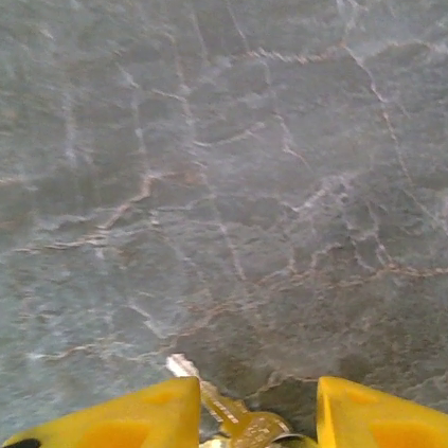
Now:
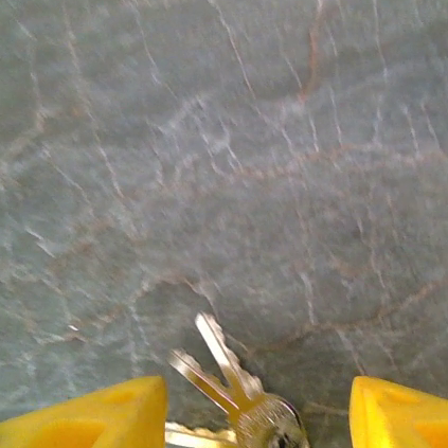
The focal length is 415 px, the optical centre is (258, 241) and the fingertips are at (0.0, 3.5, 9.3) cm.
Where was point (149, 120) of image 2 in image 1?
[280, 196]
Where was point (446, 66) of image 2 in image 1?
out of view
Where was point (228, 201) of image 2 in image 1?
[373, 299]
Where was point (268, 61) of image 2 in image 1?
[429, 142]
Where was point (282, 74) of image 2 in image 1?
[446, 158]
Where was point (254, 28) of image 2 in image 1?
[413, 100]
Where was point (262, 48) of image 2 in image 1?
[422, 124]
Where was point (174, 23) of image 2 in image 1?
[312, 85]
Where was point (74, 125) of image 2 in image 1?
[188, 194]
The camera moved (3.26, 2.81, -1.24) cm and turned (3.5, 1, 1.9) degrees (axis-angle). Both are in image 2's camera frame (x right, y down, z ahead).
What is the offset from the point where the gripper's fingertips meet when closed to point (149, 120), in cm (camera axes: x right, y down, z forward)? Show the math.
In image 1: (280, 196)
Lens distortion: small
With the camera's turn undone = (280, 196) rotated by (-3.5, -1, -1.9) degrees = (272, 221)
Shift in x = 272 - 149 = 123 px
Pixels from centre = 272 - 258 = 14 px
Depth = (focal length * move right - pixels from centre * move ahead) / shift = (415 * 3.26 - 14 * (-1.24)) / 123 = (1352.9 - (-17.36)) / 123 = 1370.26 / 123 = 11.1 cm
Right of the camera = (x - centre x) * depth / focal length = (149 - 258) * 11.1 / 415 = -2.9 cm
Down from the camera = (y - centre y) * depth / focal length = (120 - 241) * 11.1 / 415 = -3.2 cm
From the fingertips = (right, down, depth) - fingertips = (-2.9, -3.2, 11.1) - (0.0, 3.5, 9.3) = (-2.9, -6.7, 1.8) cm
Is that point where the fingertips would close? no
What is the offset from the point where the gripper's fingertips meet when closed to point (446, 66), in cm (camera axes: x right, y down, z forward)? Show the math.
In image 1: out of view, so can't triangulate
Estimated depth ~ 9.4 cm
Right of the camera = (x - centre x) * depth / focal length = (446 - 258) * 9.4 / 415 = 4.3 cm
Down from the camera = (y - centre y) * depth / focal length = (66 - 241) * 9.4 / 415 = -4.0 cm
From the fingertips = (right, down, depth) - fingertips = (4.3, -4.0, 9.4) - (0.0, 3.5, 9.3) = (4.3, -7.5, 0.1) cm
Is that point where the fingertips would close? no
